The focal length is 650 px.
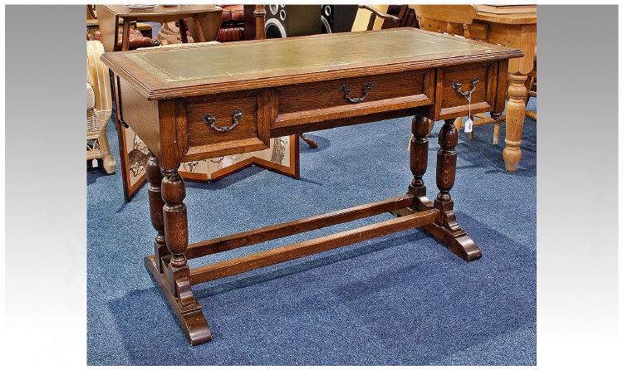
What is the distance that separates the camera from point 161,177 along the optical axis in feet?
8.09

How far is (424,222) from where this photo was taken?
9.46 feet

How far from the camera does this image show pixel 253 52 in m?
2.45

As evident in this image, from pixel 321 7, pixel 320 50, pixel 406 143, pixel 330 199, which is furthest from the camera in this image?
pixel 321 7

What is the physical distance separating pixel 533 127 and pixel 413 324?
107 inches

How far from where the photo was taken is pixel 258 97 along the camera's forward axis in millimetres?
2068

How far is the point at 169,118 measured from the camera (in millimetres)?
1952

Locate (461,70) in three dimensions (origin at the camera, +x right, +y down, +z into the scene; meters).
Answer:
(0.56, -0.43, 2.42)

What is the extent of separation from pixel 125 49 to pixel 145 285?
2597mm

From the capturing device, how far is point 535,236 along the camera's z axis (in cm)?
302

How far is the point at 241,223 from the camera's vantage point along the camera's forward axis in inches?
124

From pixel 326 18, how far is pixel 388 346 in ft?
16.4

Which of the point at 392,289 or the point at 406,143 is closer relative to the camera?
the point at 392,289

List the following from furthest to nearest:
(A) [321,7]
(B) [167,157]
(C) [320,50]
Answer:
(A) [321,7]
(C) [320,50]
(B) [167,157]

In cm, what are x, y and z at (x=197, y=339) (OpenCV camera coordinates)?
(-40, 54, 225)

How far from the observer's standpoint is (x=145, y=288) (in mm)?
2604

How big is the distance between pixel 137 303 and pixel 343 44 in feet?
4.30

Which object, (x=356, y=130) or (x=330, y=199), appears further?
(x=356, y=130)

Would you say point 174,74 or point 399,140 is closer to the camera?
point 174,74

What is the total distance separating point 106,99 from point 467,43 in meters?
2.12

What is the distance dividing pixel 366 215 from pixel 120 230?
117 centimetres

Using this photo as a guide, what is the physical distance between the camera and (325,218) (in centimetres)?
285

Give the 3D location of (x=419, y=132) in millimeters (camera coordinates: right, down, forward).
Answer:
(489, -240, 2949)
